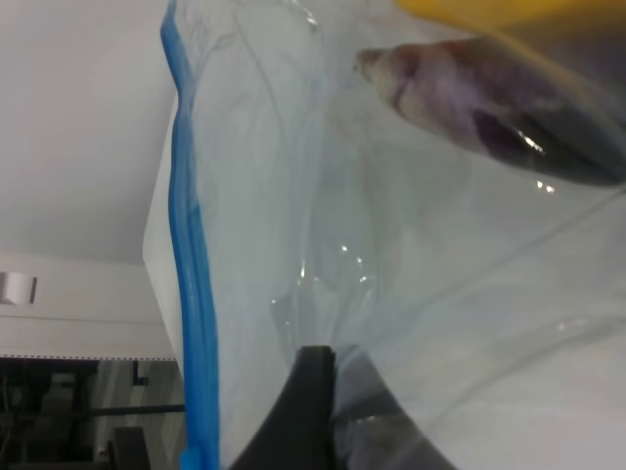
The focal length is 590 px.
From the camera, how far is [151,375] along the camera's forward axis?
2.419 m

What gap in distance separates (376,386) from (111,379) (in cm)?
288.8

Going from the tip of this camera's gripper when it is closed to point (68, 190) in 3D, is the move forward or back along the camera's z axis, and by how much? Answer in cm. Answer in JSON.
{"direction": "forward", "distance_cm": 66.7}

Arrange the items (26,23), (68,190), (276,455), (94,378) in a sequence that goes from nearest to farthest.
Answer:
(276,455) → (26,23) → (68,190) → (94,378)

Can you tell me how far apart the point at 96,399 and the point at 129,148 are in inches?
98.11

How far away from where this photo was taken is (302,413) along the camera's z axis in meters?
0.090

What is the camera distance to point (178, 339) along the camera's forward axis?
20.91 inches

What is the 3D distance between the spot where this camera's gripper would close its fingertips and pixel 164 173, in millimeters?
567

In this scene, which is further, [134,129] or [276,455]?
[134,129]

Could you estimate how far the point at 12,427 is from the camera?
2.300 meters

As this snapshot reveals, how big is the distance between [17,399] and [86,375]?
0.359 metres

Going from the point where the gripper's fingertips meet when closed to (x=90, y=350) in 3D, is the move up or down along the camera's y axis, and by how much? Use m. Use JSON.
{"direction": "down", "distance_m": 0.223}

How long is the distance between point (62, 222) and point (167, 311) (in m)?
0.370

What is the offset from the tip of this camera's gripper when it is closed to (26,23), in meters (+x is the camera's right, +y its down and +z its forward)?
(-0.277, -0.232, 0.452)

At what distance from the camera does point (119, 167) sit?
2.504 feet

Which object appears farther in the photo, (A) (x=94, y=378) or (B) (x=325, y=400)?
(A) (x=94, y=378)

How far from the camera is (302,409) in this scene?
0.091m

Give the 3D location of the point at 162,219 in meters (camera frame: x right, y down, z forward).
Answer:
(-0.161, -0.017, 0.630)

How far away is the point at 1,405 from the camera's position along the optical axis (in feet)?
7.791

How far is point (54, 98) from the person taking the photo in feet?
2.129

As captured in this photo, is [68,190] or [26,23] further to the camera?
[68,190]

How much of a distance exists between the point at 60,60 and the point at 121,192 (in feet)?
0.758

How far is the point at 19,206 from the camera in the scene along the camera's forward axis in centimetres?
79.9

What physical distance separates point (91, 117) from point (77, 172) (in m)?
0.104

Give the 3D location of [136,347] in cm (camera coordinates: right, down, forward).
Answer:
(-41.1, 25.6, 138.0)

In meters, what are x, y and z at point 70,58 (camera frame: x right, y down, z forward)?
(-0.249, -0.181, 0.615)

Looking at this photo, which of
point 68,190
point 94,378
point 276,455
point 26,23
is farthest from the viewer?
point 94,378
